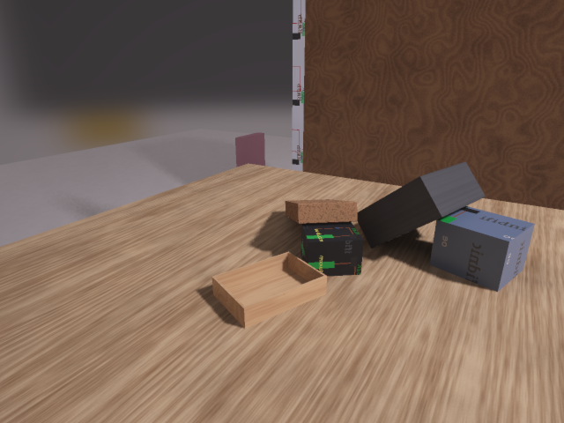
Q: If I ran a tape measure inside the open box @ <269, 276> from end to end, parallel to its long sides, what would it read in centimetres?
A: 8
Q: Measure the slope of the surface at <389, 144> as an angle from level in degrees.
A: 90
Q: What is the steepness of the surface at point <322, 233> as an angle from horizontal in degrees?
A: 0
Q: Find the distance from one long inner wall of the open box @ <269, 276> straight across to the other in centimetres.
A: 5
